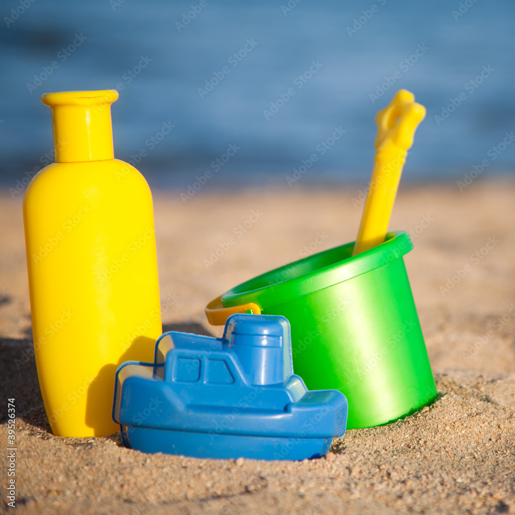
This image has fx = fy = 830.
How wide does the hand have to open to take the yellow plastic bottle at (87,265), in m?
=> 0.068 metres
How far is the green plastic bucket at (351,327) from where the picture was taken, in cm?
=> 45.8 centimetres
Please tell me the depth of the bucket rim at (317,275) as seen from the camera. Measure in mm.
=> 447 millimetres
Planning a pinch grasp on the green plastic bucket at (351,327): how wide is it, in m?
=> 0.106 metres
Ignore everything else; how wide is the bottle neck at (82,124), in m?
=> 0.038 metres
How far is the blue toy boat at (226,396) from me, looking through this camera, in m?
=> 0.412 metres
